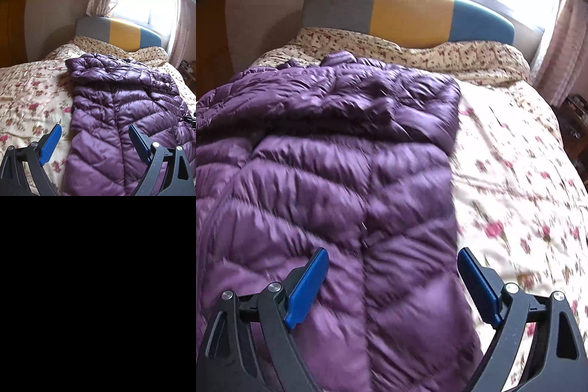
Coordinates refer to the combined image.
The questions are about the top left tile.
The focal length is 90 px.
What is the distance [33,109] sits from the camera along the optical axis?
179 millimetres

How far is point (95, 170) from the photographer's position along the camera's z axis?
9.9 centimetres

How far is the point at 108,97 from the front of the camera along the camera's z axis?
0.217 metres

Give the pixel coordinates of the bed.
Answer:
(12, 93)

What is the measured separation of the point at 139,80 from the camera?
0.269m

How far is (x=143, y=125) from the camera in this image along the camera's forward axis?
167 millimetres

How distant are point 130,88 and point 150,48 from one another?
102.8 cm

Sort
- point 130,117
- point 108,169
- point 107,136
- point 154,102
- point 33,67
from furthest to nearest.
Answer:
point 33,67
point 154,102
point 130,117
point 107,136
point 108,169

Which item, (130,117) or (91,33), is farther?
(91,33)

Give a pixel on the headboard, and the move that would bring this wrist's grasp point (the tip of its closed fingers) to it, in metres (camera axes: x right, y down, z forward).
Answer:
(119,36), offset (0.243, -0.705, 0.701)

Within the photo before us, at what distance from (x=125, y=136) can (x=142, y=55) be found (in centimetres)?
106.3

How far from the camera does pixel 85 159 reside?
0.110 m

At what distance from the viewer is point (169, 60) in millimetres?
1053

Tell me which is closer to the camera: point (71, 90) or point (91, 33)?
point (71, 90)

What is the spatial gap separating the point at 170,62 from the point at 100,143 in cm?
161.9

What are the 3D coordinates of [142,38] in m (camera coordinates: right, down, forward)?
(0.535, -0.714, 0.848)

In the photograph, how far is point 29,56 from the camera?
1166mm

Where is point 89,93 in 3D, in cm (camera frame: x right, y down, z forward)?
(-1.9, -1.2, 21.8)

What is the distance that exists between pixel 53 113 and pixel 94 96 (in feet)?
0.321
